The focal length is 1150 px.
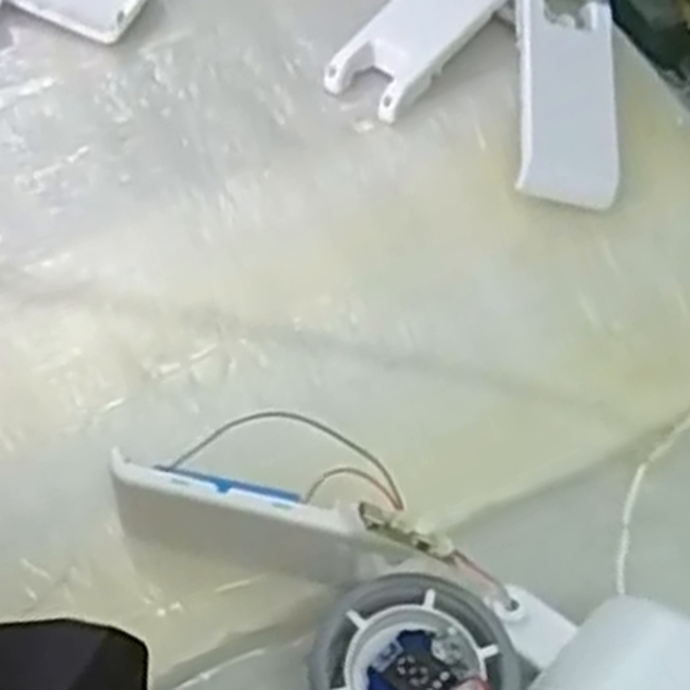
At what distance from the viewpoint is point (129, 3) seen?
50.4 centimetres

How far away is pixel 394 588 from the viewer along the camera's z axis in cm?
33.2

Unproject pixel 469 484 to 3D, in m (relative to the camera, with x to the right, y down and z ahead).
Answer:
(0.043, 0.048, 0.399)

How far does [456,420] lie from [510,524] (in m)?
0.04

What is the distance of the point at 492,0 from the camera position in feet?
1.62

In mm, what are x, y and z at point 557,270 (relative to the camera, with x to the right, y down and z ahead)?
(80, -28, 440)

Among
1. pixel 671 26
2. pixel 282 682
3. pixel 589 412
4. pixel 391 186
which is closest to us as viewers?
pixel 282 682

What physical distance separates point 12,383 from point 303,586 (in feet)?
0.42

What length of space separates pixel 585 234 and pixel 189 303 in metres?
0.15

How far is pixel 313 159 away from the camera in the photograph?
470mm

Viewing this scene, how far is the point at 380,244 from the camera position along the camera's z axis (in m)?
0.44

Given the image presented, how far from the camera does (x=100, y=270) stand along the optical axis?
1.420 feet

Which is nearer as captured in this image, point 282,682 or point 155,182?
point 282,682

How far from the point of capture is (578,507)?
39.8cm

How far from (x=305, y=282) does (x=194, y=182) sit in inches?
2.75

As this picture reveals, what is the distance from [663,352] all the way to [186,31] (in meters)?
0.25

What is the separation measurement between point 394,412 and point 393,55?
162 millimetres

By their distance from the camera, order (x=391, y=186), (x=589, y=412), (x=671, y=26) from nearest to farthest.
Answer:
(x=589, y=412)
(x=391, y=186)
(x=671, y=26)

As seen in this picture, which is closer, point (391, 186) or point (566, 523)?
point (566, 523)

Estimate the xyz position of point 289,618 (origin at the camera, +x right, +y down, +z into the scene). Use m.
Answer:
(-0.018, 0.089, 0.370)

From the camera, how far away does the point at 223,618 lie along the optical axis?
1.214 ft

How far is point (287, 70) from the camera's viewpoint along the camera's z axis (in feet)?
1.64

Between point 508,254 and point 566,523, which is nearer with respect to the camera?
point 566,523
